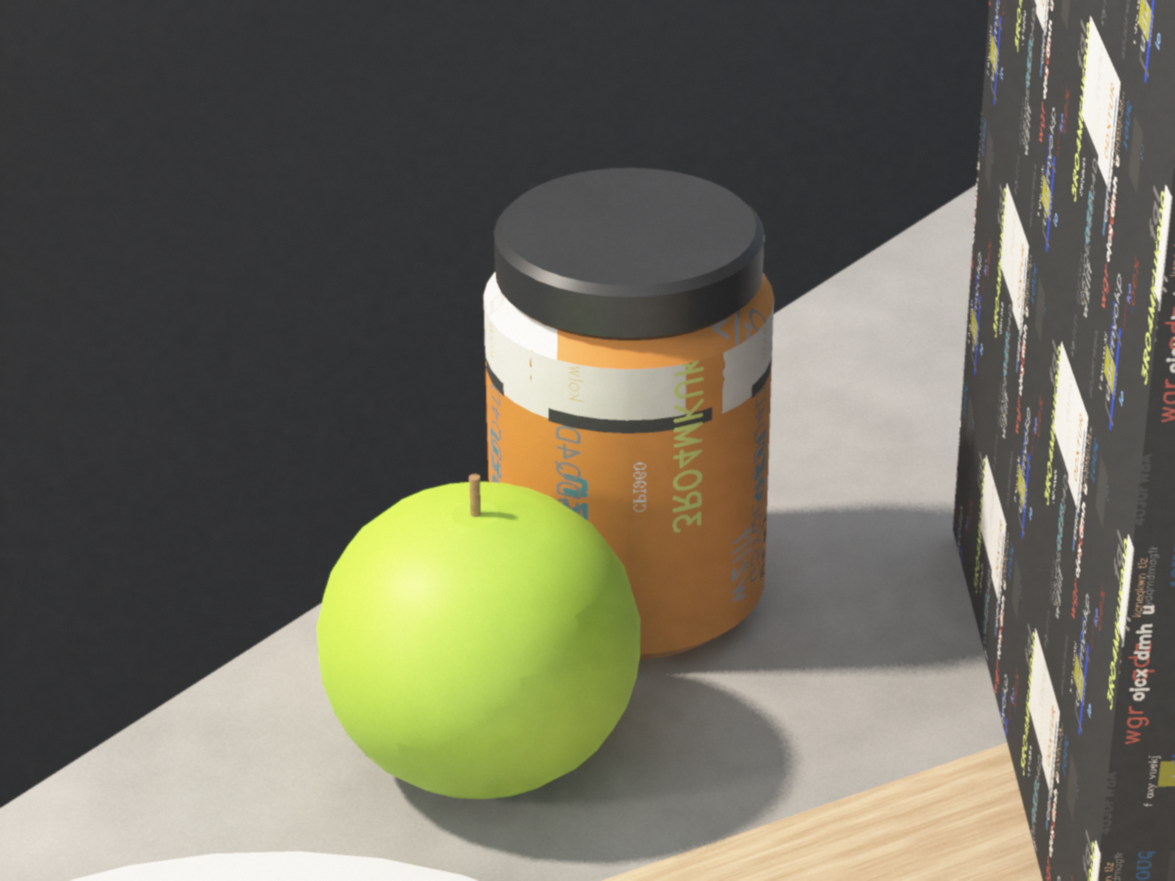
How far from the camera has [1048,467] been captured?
670 millimetres

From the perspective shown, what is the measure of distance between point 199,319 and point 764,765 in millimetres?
410

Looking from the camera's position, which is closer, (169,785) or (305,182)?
(169,785)

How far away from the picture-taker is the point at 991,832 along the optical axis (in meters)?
0.706

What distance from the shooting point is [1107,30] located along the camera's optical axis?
0.594 m

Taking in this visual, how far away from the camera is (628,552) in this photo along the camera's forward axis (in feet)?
2.432

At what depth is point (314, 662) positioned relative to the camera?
766 millimetres

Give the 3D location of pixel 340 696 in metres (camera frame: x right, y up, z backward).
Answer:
(-0.057, -0.059, -0.695)

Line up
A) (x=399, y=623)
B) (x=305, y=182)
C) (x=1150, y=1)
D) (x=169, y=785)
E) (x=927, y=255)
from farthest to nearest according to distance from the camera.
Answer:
(x=305, y=182) > (x=927, y=255) > (x=169, y=785) > (x=399, y=623) > (x=1150, y=1)

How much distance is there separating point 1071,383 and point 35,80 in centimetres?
44.9

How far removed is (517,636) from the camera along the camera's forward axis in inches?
26.62

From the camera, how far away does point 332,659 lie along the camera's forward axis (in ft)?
2.279

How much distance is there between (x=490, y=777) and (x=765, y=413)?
12.2 cm

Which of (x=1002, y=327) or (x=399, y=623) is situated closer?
(x=399, y=623)

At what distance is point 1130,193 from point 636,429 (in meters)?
0.178

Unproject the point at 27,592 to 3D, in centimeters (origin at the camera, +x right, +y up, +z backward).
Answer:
(-19.6, -5.3, -105.2)

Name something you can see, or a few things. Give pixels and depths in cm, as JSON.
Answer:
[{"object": "jar", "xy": [640, 383], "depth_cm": 71.6}]

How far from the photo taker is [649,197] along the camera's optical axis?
746mm
